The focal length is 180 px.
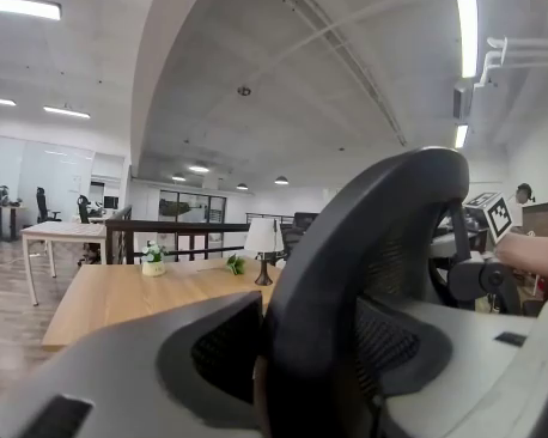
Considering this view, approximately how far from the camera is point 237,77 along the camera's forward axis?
263.8 centimetres

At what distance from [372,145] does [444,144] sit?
217.8 centimetres

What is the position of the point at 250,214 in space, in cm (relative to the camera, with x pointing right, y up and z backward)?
(-91.9, 16.1, -710.4)

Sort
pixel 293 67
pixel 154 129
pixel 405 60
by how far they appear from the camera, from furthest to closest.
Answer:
pixel 154 129 → pixel 293 67 → pixel 405 60

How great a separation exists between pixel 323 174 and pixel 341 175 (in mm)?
606

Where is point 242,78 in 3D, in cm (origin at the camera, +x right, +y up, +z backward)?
(-61.5, 247.3, -266.6)

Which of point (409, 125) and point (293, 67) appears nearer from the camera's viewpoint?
point (293, 67)

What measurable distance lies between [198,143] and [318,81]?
436.5cm

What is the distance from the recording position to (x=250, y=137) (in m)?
5.029

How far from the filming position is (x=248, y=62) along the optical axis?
7.514ft

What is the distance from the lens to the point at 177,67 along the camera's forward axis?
7.606 ft

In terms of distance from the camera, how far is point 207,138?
5.138 meters

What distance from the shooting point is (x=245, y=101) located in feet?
11.046

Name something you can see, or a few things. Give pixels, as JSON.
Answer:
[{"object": "mesh backrest", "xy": [364, 260]}]

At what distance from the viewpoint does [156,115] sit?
378.7 centimetres

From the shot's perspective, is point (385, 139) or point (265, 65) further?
point (385, 139)

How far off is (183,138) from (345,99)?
15.793ft

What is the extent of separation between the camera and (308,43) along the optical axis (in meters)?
1.807
